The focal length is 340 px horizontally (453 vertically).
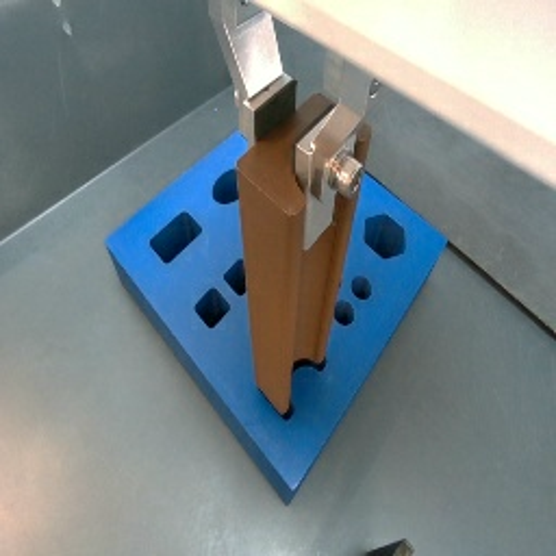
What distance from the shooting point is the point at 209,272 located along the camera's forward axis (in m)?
0.296

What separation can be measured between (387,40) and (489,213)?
13.25 inches

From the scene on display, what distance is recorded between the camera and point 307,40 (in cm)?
42.0

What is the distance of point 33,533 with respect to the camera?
0.249 m

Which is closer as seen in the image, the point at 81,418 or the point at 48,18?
the point at 81,418

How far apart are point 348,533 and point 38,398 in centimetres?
27.3

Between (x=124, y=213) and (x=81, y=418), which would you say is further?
(x=124, y=213)

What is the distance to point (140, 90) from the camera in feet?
1.358

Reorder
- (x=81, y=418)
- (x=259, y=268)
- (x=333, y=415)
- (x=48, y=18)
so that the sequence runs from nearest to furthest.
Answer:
(x=259, y=268) → (x=333, y=415) → (x=81, y=418) → (x=48, y=18)

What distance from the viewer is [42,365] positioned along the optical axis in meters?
0.305

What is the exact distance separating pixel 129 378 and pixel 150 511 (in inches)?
3.46

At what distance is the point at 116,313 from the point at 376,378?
0.835 feet

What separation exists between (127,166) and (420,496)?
412 millimetres

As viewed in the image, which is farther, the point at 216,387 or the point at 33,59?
the point at 33,59

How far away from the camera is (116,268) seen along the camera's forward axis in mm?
321

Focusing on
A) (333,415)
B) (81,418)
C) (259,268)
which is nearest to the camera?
(259,268)

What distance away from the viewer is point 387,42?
0.071m

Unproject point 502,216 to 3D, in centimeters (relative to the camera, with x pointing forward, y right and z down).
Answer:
(33.5, 23.1, -4.6)

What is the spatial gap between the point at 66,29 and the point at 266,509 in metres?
0.391

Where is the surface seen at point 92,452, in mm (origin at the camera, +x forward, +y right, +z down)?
(275, -147, 108)

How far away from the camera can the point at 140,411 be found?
29.1 cm

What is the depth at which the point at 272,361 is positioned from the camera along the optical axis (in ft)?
0.614

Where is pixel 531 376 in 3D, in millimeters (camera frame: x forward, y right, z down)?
(320, 247, 71)
